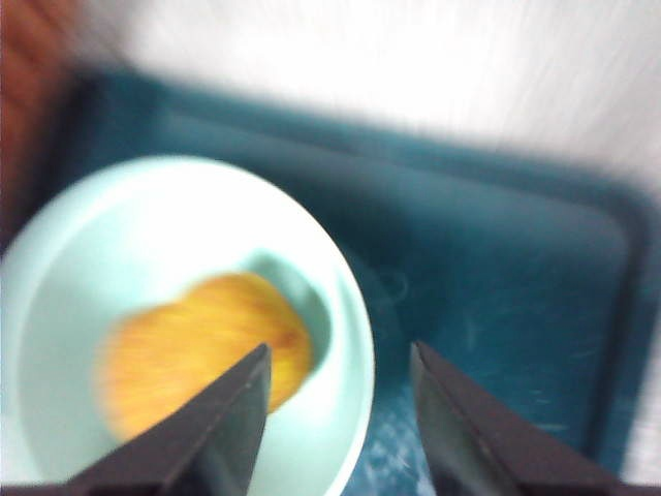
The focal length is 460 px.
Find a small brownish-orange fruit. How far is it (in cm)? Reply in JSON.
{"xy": [168, 350], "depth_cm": 15.1}
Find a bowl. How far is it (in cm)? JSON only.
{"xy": [150, 226], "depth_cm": 16.5}
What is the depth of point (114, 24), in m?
0.224
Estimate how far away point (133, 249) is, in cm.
16.9
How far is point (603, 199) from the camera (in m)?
0.173
